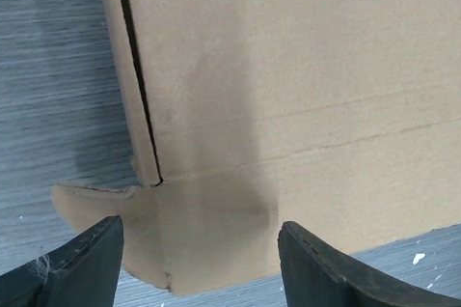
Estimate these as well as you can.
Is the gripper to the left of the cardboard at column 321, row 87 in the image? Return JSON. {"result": true}
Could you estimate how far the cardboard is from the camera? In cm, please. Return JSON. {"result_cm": 14.4}
